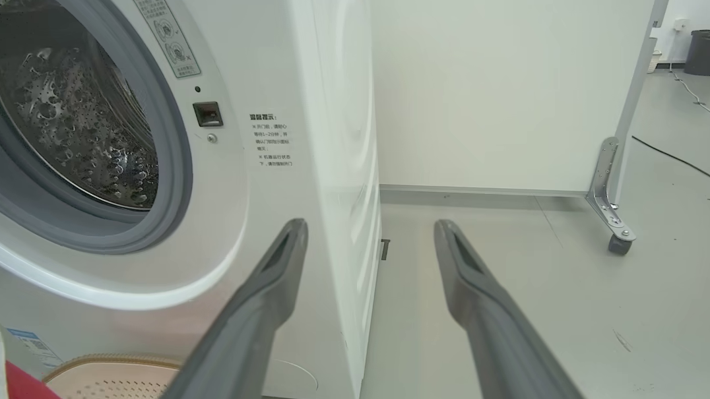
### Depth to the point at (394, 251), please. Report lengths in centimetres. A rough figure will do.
82 centimetres

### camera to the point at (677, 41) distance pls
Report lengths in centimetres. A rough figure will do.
253 centimetres

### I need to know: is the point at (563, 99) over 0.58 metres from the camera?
Yes

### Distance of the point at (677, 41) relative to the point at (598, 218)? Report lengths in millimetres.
2849 millimetres

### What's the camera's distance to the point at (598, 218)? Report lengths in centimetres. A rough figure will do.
88 centimetres

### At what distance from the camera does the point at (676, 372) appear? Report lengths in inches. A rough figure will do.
19 inches

